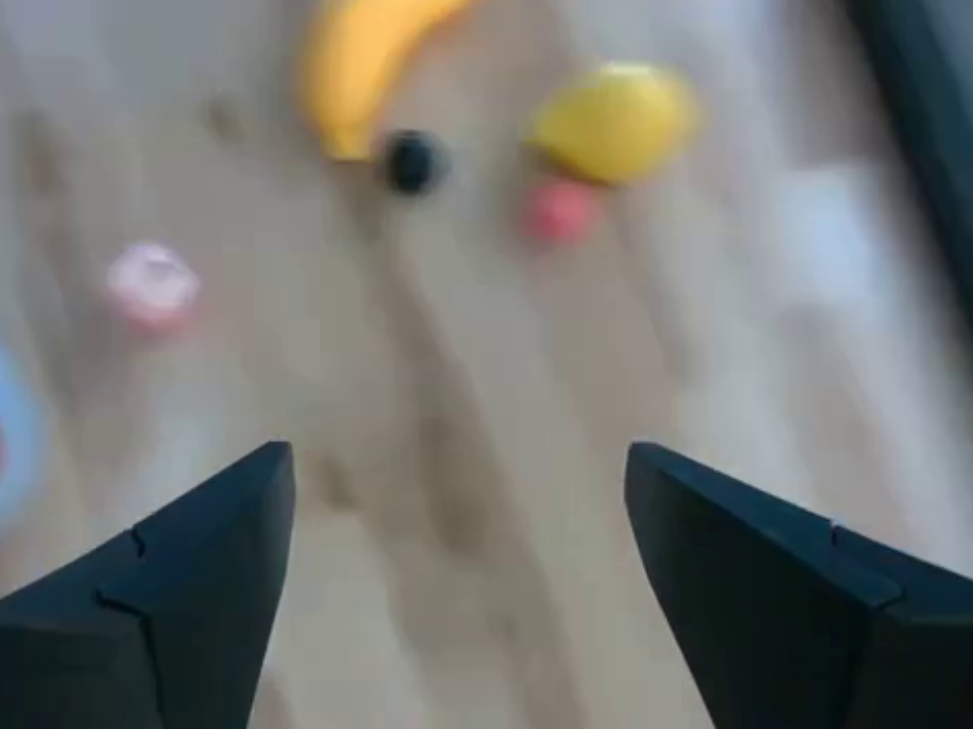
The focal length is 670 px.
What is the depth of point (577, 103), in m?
0.24
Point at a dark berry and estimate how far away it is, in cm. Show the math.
Pixel: (411, 146)
Endpoints: (414, 132), (414, 194)
Size in pixels = 194 − 132 = 62 px
Actual size ≈ 2.2 cm
Depth = focal length × actual size ÷ size in pixels = 670 × 2.2 ÷ 62 = 23.8 cm
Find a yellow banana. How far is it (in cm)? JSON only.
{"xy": [370, 23], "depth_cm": 23.4}
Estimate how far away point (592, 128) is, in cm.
24.1
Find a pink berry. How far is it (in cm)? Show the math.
Pixel: (563, 202)
Endpoints: (528, 210), (596, 210)
Size in pixels = 596 − 528 = 68 px
Actual size ≈ 2.5 cm
Depth = focal length × actual size ÷ size in pixels = 670 × 2.5 ÷ 68 = 24.6 cm
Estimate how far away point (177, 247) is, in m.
0.24
